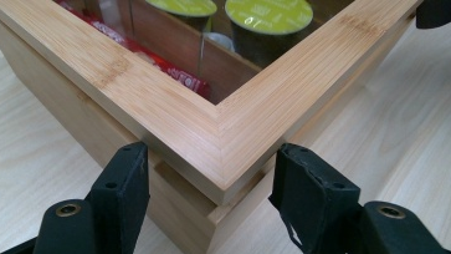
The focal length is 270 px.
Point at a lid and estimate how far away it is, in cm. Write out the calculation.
Location: (276, 16)
Edge pixels: (230, 17), (312, 17)
Size in the image = 312 − 230 = 82 px
Real size ≈ 5.1 cm
Depth = focal length × real size / size in the image = 270 × 5.1 / 82 = 16.8 cm
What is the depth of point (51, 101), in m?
0.190
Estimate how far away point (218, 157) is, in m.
0.080
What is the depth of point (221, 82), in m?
0.167
